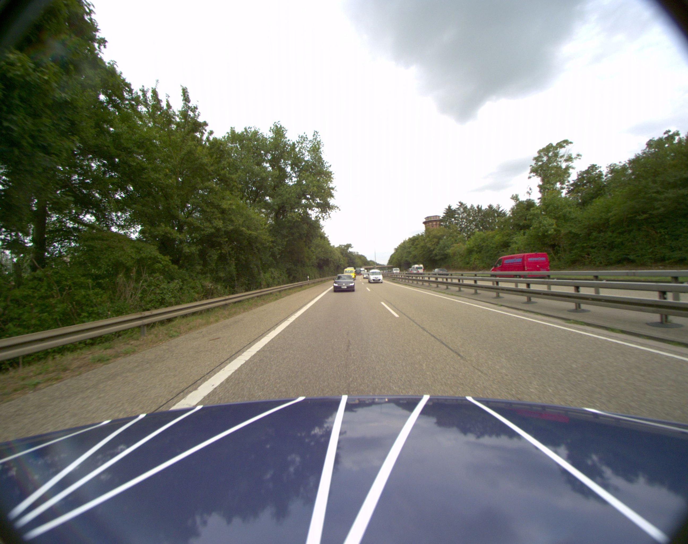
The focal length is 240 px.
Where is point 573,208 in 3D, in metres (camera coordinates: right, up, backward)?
(26.01, 7.57, -27.48)

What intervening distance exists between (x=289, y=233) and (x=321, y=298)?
13.4 meters

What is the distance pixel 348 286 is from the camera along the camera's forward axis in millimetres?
19157

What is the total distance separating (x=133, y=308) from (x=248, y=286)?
1135 cm

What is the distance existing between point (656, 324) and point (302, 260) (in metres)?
35.8

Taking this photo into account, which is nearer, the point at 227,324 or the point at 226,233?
the point at 227,324

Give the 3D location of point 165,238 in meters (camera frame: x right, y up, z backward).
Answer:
(-8.70, 1.76, -11.67)

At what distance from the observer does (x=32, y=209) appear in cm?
612

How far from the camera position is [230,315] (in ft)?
31.1

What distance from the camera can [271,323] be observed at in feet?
28.0

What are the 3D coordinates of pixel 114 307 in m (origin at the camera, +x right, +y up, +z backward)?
(-8.47, -1.19, -8.88)

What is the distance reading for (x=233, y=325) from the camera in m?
8.23

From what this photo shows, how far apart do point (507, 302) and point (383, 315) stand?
18.8ft

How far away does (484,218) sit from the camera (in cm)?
7297

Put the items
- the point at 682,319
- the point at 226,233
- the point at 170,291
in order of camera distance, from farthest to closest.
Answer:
the point at 226,233, the point at 170,291, the point at 682,319

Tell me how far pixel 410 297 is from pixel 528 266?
36.0ft

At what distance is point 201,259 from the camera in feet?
57.2

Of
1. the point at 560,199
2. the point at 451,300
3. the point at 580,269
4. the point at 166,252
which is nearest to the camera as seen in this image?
the point at 451,300

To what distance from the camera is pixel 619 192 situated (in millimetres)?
23142

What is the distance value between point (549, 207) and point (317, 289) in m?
27.5

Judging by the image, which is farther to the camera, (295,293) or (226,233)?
(295,293)

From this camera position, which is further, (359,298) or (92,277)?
(359,298)

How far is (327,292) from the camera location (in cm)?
2021
